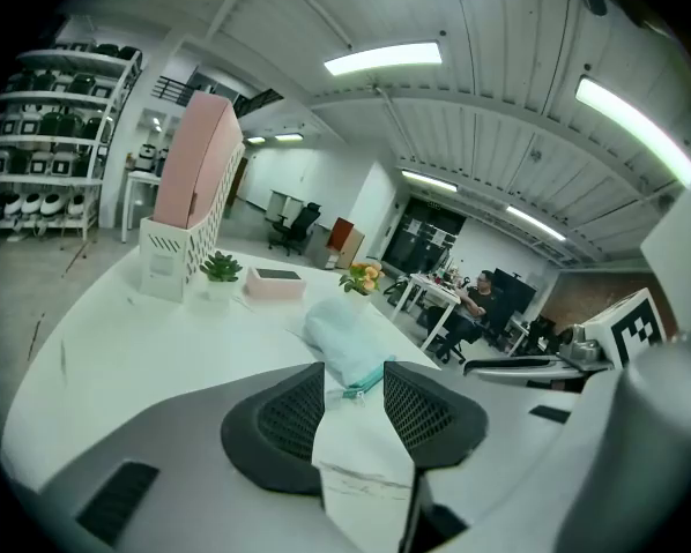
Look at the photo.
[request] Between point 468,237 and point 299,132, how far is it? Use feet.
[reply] 16.8ft
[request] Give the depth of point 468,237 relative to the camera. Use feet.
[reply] 12.7ft
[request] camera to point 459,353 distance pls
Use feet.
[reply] 6.3ft
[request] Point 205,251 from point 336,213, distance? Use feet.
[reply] 11.2ft
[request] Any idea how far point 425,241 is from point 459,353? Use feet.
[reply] 10.6ft
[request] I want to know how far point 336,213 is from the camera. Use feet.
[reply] 11.5ft
